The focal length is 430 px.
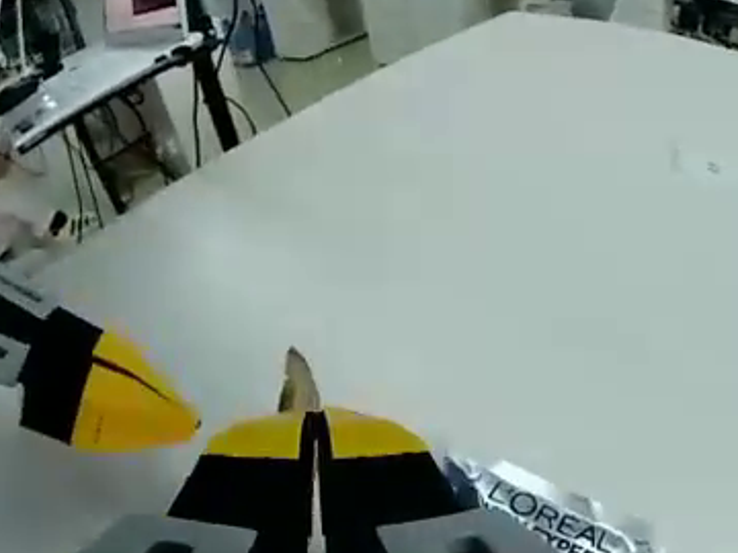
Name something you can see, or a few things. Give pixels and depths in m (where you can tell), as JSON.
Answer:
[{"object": "table", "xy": [591, 240], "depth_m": 0.279}, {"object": "sachet", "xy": [296, 384]}]

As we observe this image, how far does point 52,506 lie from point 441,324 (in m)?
0.260

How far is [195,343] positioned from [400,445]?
0.212 meters

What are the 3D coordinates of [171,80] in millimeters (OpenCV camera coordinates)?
(-873, -863, 1643)

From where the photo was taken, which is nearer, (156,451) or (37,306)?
(37,306)

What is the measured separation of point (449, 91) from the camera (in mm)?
510

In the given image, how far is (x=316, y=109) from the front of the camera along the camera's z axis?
21.01 inches

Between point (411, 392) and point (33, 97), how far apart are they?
0.673 meters

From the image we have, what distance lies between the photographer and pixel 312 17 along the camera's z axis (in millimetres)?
3049

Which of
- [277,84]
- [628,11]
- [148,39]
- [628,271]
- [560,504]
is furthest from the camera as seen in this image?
[277,84]

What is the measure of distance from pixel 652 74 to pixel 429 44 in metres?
2.196

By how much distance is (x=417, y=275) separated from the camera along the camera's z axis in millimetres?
286

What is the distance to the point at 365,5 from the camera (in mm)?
2464

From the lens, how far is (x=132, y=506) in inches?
7.21

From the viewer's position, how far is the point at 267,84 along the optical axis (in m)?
2.971

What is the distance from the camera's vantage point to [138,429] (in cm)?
12.9

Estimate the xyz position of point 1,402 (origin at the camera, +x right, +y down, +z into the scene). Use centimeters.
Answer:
(-27.7, 11.1, 23.6)

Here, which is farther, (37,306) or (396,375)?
(396,375)
